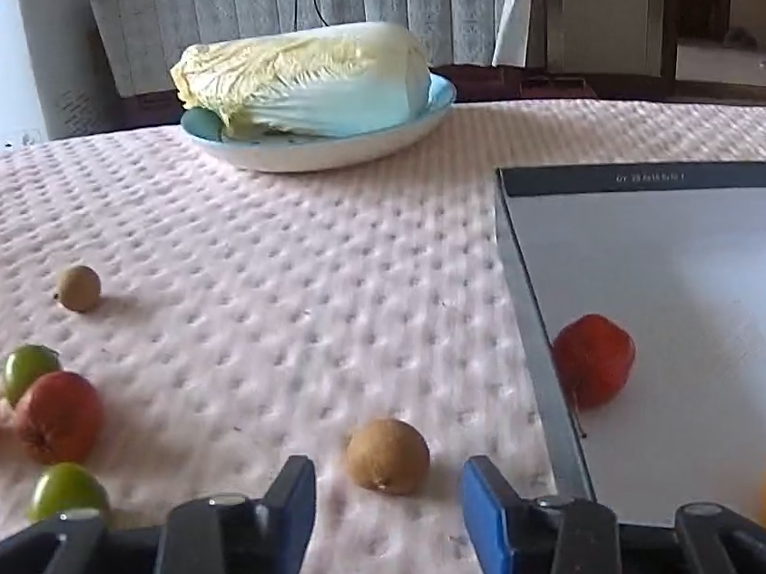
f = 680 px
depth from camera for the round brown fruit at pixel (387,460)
About 198 millimeters
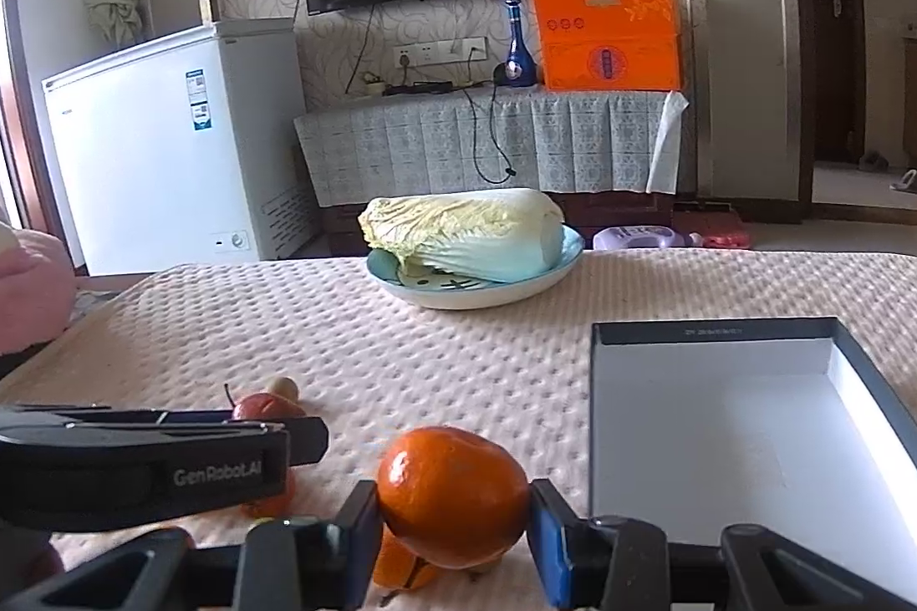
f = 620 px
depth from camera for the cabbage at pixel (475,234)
About 532 millimeters
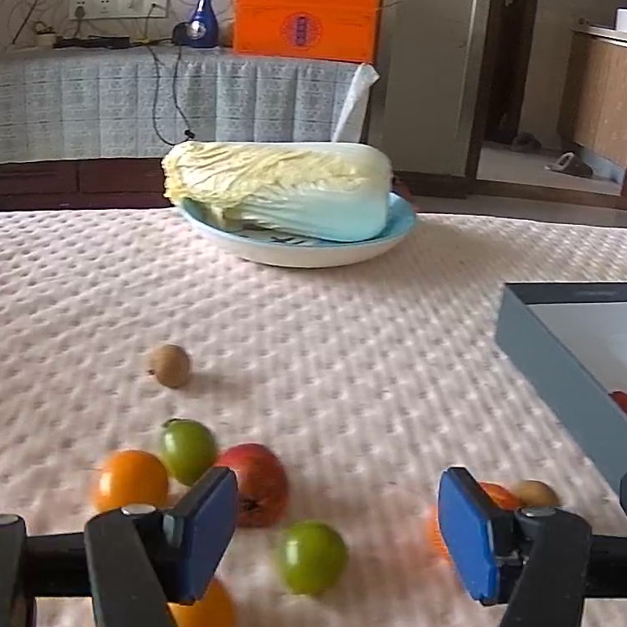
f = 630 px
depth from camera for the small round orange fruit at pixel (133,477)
About 241 millimeters
